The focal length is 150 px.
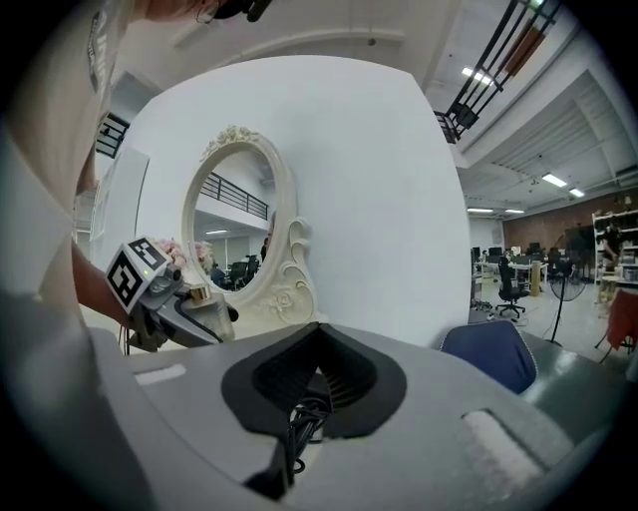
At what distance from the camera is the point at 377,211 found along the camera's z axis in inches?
17.01

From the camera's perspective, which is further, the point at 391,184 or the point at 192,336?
the point at 391,184

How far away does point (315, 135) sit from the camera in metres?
0.449

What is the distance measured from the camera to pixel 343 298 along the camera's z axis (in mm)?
434

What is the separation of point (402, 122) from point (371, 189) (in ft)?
1.129

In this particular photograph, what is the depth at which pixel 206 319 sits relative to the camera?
15.6cm

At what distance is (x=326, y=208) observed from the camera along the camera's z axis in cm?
44.4

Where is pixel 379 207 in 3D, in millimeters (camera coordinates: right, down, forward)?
(181, -139, 432)

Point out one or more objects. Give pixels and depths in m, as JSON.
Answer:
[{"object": "container", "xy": [204, 299], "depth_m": 0.173}]

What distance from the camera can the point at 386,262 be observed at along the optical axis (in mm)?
427

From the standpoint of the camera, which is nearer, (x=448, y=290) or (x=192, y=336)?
(x=192, y=336)

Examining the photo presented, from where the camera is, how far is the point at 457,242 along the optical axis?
16.06 inches

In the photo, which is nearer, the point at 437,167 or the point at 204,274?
the point at 437,167

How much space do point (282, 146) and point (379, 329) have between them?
692mm

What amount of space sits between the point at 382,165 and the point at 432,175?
0.188 m

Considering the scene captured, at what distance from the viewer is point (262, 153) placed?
0.444 meters

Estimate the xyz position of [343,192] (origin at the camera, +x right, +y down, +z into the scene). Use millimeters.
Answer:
(72, -186, 440)

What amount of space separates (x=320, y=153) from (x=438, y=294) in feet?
1.996
